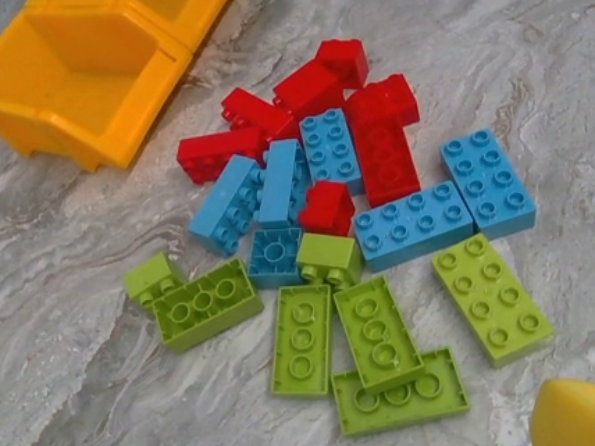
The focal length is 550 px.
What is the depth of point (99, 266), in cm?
41.2
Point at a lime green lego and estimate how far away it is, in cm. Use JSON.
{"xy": [509, 324], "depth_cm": 26.8}
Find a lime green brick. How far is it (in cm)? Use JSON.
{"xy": [302, 364], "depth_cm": 30.5}
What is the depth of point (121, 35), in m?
0.469
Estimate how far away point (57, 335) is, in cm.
39.1
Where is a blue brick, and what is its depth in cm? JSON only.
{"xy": [499, 202], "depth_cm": 30.4}
